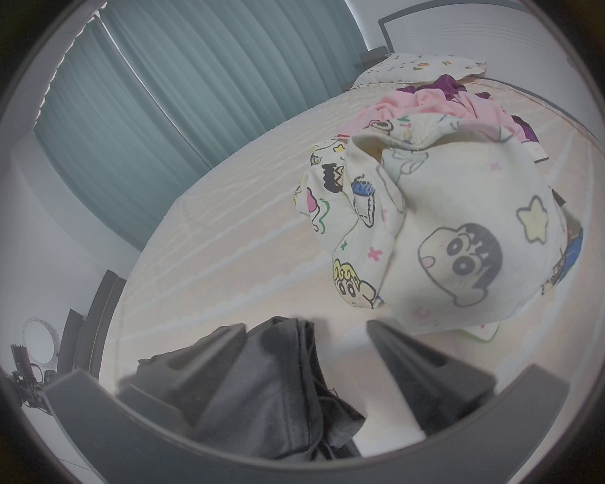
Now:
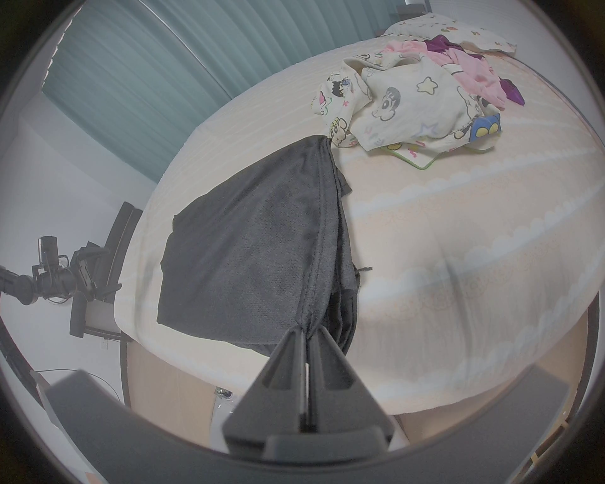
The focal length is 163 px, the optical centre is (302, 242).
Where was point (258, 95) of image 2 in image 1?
[233, 169]
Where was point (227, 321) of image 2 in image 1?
out of view
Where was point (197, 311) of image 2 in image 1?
out of view
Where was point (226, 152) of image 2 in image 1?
[193, 257]
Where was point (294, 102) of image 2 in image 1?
[271, 187]
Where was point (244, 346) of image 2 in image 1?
out of view
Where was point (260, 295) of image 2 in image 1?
out of view
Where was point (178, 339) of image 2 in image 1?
out of view
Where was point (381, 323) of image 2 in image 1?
out of view
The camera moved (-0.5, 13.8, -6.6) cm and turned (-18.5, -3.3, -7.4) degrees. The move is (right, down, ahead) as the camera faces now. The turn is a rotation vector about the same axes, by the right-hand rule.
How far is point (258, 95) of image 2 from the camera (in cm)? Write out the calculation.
In image 1: (233, 169)
Lens distortion: too large to triangulate
Depth by eye ≈ 55.3 cm
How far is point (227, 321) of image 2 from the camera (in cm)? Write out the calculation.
In image 1: out of view, so can't triangulate
Depth by eye ≈ 14.0 cm
